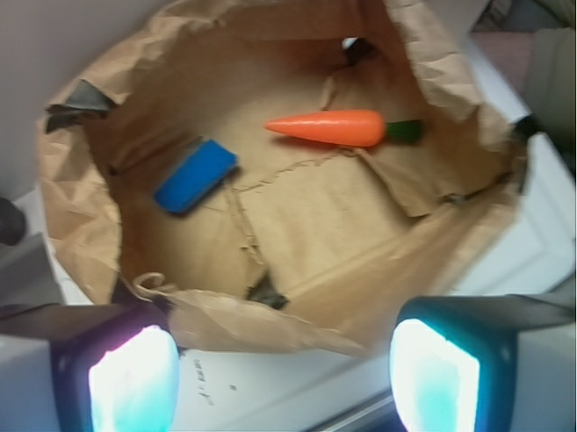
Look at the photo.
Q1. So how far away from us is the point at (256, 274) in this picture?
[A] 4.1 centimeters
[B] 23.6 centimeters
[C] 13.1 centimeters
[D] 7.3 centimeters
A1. B

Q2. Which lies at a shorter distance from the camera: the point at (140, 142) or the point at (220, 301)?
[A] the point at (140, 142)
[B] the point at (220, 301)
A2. B

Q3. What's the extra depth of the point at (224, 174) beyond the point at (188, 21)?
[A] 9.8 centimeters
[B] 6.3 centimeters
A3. B

